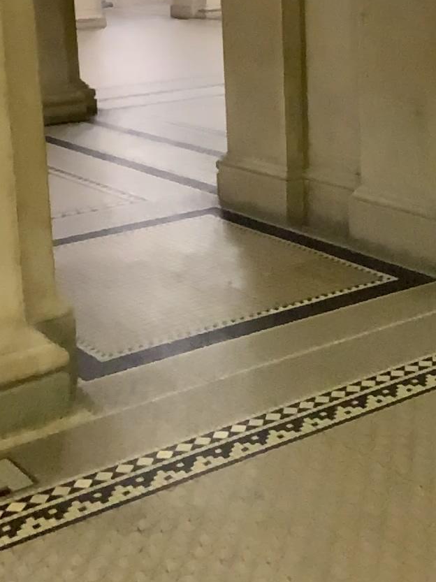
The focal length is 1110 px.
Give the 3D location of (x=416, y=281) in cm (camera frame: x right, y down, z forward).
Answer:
(80, -4, 451)

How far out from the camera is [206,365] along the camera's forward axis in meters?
3.79

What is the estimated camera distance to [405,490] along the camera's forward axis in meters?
2.90

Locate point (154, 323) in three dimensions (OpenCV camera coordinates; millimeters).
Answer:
(-235, 114, 4192)

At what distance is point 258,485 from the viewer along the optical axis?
9.75 feet

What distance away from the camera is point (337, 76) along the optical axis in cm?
489

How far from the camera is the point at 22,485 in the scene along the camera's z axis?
3.04 meters

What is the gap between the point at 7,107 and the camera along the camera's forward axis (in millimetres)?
3239

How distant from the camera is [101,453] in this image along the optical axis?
3.19m

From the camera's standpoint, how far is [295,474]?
3.01 m

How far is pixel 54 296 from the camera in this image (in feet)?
12.1
